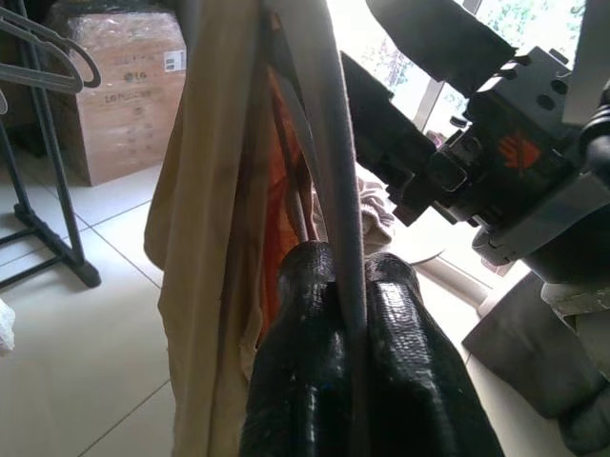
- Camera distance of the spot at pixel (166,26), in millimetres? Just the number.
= 1174
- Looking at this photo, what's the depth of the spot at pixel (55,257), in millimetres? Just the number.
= 989
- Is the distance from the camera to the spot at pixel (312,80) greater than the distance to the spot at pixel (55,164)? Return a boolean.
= false
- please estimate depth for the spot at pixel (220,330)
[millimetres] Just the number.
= 143
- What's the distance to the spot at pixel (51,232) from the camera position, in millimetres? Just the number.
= 1040
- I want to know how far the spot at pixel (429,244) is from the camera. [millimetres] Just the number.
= 831
